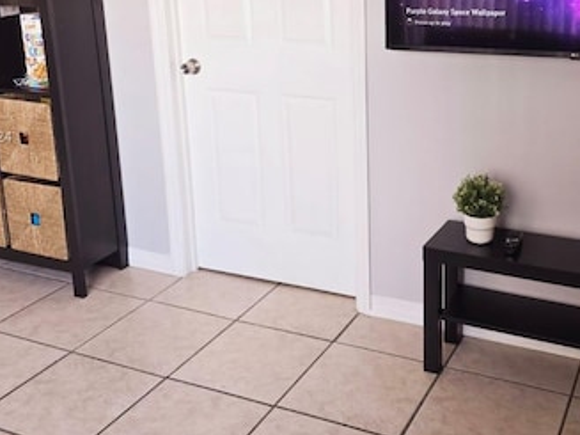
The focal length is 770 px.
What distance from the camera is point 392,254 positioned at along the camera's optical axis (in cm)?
293

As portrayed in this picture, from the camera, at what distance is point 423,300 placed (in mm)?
2791

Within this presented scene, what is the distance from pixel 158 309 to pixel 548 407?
1.56m

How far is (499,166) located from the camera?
8.46 feet

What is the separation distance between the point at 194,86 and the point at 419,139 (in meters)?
1.05

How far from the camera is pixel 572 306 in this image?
8.54 feet

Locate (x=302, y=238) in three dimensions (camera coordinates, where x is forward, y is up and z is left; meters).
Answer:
(3.21, -0.08, -0.06)

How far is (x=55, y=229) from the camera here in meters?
3.32

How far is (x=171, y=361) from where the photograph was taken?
111 inches

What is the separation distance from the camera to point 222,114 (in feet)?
10.5

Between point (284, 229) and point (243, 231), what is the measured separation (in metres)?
0.21

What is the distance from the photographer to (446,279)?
2.72 m

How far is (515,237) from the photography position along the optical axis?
99.7 inches

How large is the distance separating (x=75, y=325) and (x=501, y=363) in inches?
63.9

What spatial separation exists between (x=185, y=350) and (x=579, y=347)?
4.51 ft

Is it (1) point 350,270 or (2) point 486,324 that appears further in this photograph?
(1) point 350,270

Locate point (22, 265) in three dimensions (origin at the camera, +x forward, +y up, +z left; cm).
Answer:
(367, -21, 122)

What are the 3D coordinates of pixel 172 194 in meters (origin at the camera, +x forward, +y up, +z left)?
(3.39, 0.11, 0.50)

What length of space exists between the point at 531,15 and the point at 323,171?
1.09 meters

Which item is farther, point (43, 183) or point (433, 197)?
point (43, 183)

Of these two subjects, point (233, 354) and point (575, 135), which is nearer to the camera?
point (575, 135)
